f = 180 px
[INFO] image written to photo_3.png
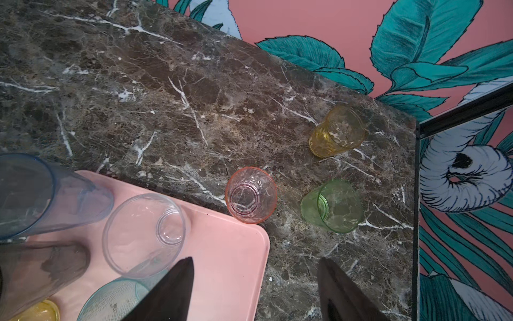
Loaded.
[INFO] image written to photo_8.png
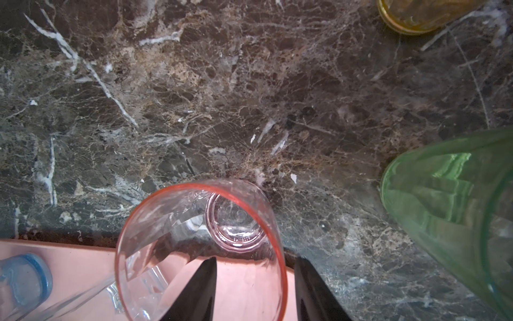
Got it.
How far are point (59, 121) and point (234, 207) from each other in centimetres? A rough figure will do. 21 cm
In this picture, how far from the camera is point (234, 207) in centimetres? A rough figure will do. 17 cm
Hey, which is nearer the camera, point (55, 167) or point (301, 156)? point (301, 156)
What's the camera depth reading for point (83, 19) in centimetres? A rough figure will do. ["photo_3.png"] 39 cm
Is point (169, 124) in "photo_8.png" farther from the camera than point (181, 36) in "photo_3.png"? no
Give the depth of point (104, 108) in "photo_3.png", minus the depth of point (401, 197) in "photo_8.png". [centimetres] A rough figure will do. 24 cm
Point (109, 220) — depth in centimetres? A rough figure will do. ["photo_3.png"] 19 cm
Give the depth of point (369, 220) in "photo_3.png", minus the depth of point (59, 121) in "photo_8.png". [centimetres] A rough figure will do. 22 cm
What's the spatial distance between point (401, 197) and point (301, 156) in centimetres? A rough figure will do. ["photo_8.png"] 7 cm
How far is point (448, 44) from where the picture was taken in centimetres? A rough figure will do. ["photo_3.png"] 36 cm
